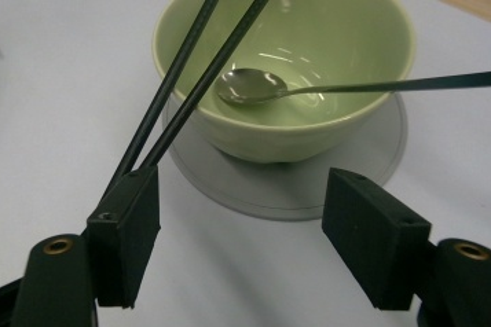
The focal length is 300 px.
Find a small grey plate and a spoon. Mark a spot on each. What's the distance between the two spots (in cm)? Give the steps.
Small grey plate: pixel (274, 191), depth: about 17.3 cm
Spoon: pixel (246, 85), depth: about 19.2 cm
Difference across the image: about 6.8 cm
Depth difference = 19.2 - 17.3 = 1.9 cm
Distance = sqrt(difference across the image^2 + depth difference^2) = sqrt(6.8^2 + 1.9^2) = 7.1 cm
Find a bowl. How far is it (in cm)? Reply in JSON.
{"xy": [321, 41], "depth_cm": 18.7}
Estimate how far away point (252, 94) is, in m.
0.188
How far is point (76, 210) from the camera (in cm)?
18.0
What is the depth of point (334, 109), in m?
0.176
